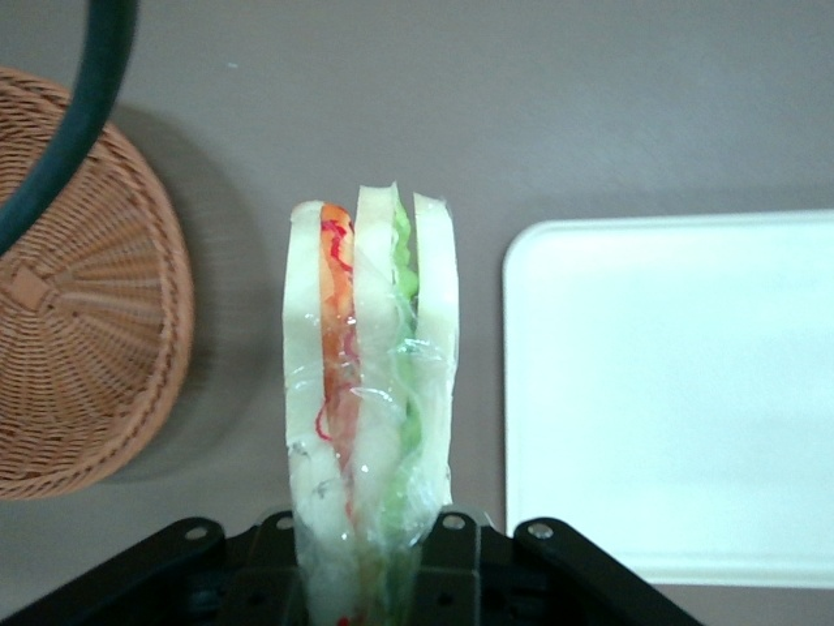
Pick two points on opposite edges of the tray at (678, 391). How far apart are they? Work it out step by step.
Physical size ≈ 27.2 cm
Edges: (668, 218), (668, 583)
Apparent size = 583 - 218 = 365 px
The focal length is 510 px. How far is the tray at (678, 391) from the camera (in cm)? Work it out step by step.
Depth = focal length · physical size / apparent size = 510 · 27.2 / 365 = 38.0 cm
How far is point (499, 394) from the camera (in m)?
0.374
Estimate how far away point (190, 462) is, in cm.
40.3
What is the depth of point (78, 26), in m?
0.362
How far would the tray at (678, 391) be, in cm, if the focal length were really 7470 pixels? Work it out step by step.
Depth = focal length · physical size / apparent size = 7470 · 27.2 / 365 = 556.7 cm
